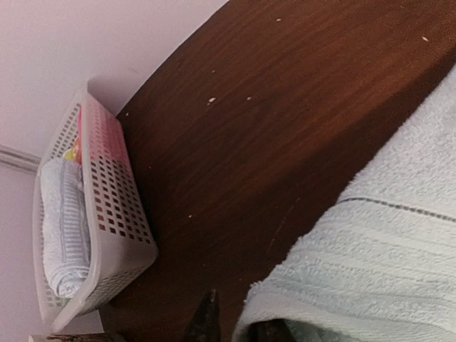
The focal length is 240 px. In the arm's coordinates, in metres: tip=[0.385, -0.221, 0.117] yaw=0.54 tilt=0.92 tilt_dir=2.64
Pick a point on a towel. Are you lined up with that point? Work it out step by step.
Towel: at (65, 228)
Where the gripper would land if lowered straight down: (307, 280)
Gap right in the picture ≈ -0.212 m
Gap up in the picture ≈ 0.036 m
Picture right, in the arm's axes = (cos(yaw), sin(yaw)) = (cos(0.54), sin(0.54)) = (0.858, 0.514)
Picture up, in the arm's axes = (-sin(yaw), cos(yaw)) = (-0.514, 0.858)
Move = gap right × picture right + gap up × picture up = -0.212 × (0.858, 0.514) + 0.036 × (-0.514, 0.858) = (-0.200, -0.078) m
Target = tip + move = (0.385, -0.221) + (-0.200, -0.078) = (0.185, -0.299) m
Distance to move = √((-0.200)² + (-0.078)²) = 0.215 m
Lined up (within 0.02 m)? 0.215 ≥ 0.02, so no
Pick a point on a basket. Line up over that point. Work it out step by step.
Basket: at (122, 244)
Where the gripper would land if lowered straight down: (307, 280)
Gap right in the picture ≈ -0.156 m
Gap up in the picture ≈ 0.027 m
Picture right, in the arm's axes = (cos(yaw), sin(yaw)) = (cos(0.54), sin(0.54)) = (0.858, 0.514)
Picture up, in the arm's axes = (-sin(yaw), cos(yaw)) = (-0.514, 0.858)
Move = gap right × picture right + gap up × picture up = -0.156 × (0.858, 0.514) + 0.027 × (-0.514, 0.858) = (-0.148, -0.057) m
Target = tip + move = (0.385, -0.221) + (-0.148, -0.057) = (0.237, -0.278) m
Distance to move = √((-0.148)² + (-0.057)²) = 0.159 m
Lined up to begin with (within 0.02 m)? 0.159 ≥ 0.02, so no
